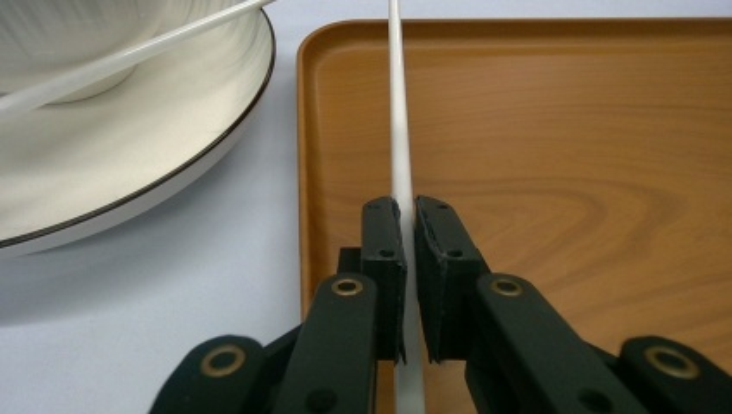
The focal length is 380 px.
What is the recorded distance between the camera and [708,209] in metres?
0.157

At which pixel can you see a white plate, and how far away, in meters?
[130, 163], 0.146 meters

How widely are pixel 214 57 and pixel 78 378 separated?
0.472 feet

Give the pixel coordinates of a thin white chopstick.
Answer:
(397, 130)

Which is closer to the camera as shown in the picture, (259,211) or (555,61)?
(259,211)

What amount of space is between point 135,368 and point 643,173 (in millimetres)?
211

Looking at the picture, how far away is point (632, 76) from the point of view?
209 mm

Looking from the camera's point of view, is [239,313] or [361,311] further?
[239,313]

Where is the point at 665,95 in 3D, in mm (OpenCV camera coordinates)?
(161, -60, 200)

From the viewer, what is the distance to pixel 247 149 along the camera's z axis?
6.45 inches

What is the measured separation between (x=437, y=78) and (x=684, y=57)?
0.156 metres

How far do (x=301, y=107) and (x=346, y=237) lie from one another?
0.061 m

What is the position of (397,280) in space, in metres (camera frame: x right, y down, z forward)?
(0.006, 0.015, 0.077)

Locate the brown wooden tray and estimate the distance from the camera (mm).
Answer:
(560, 130), 180 mm

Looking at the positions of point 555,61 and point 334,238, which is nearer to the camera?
point 334,238

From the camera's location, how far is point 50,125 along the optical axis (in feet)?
0.506

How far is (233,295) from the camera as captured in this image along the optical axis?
0.126 m

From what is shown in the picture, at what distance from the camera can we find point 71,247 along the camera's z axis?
0.436ft

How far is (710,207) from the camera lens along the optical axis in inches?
6.19

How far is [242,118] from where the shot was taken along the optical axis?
0.130 m
